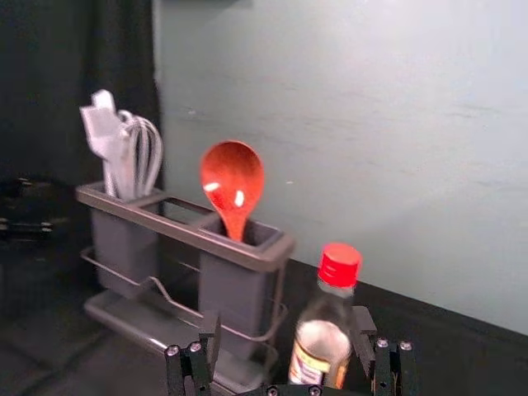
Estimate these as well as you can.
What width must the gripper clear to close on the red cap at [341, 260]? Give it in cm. 2.7 cm
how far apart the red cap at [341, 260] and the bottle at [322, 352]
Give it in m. 0.081 m
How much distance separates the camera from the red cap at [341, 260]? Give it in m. 0.239 m
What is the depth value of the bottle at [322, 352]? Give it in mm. 258 mm
